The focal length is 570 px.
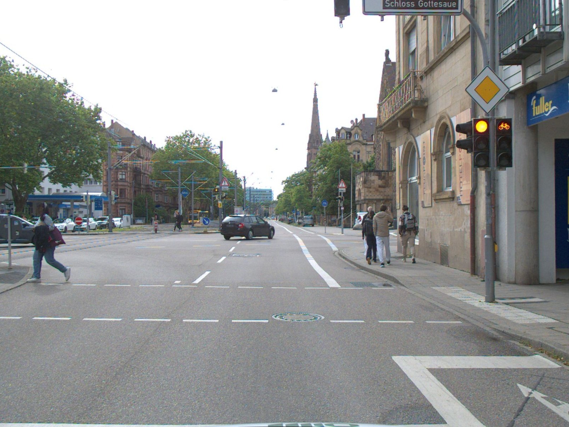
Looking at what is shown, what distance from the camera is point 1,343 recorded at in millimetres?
6503

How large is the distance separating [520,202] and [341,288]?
13.7 feet

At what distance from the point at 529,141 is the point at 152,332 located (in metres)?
8.88

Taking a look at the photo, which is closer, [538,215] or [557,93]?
[557,93]

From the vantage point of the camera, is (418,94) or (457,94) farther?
(418,94)

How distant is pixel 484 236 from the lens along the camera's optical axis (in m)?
13.1

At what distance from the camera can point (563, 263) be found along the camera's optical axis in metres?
12.4

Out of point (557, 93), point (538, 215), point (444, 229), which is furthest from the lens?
point (444, 229)

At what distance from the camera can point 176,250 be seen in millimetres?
24534

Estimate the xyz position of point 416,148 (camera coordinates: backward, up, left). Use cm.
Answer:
(-1892, 204, -435)

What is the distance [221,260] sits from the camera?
1940 centimetres

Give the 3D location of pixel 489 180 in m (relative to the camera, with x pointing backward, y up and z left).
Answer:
(-12.90, 0.71, -4.59)

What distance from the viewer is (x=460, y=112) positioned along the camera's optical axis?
1474 centimetres

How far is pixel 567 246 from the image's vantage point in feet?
40.6

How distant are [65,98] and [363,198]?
39.0m

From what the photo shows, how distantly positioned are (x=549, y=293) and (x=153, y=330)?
7.38 metres

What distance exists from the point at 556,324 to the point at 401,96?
40.9 feet

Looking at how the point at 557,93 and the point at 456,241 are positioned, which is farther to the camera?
the point at 456,241

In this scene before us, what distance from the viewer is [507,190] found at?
40.6ft

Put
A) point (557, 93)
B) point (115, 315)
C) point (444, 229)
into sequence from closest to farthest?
point (115, 315), point (557, 93), point (444, 229)

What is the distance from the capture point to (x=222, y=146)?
50.4 m

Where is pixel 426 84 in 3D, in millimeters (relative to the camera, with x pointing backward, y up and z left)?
(-17684, 3782, -4384)

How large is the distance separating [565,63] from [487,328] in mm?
5172
